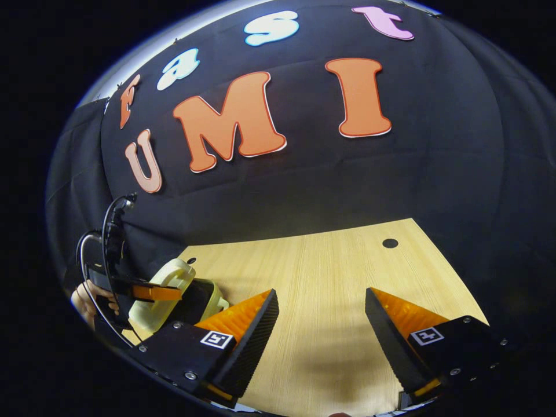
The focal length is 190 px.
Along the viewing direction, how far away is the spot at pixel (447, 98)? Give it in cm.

Depth: 29.7 centimeters.

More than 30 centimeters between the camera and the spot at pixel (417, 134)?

Yes.

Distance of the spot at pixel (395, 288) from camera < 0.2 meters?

No.

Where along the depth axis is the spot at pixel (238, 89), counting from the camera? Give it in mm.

Estimated at 446 millimeters.

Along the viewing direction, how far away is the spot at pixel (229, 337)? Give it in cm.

7.5 centimeters from the camera.

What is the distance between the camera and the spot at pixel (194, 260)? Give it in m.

Maybe 0.787 meters.

